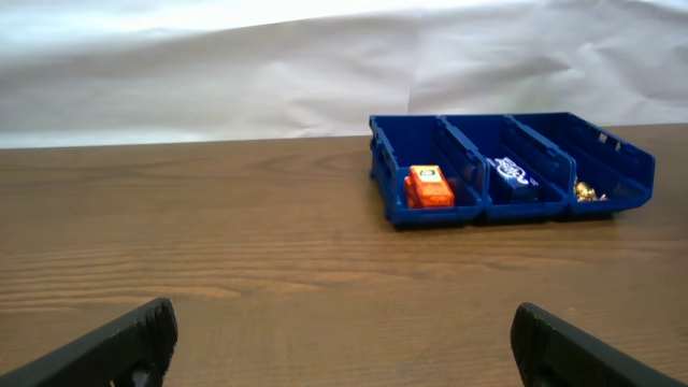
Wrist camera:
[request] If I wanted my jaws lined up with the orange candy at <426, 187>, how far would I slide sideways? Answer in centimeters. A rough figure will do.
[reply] Around 8 cm right.
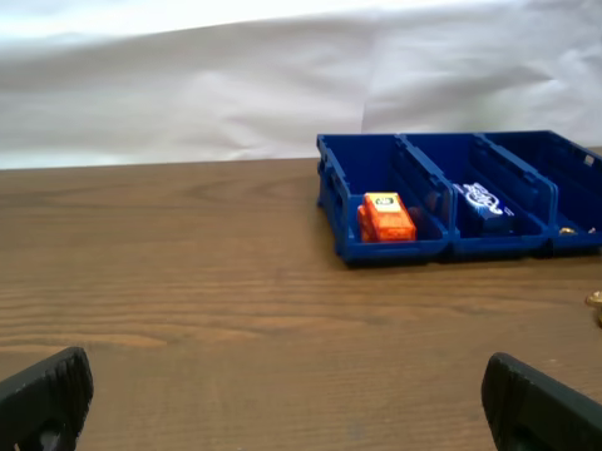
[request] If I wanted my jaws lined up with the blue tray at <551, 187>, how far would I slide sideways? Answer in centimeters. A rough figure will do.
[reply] Around 23 cm right.
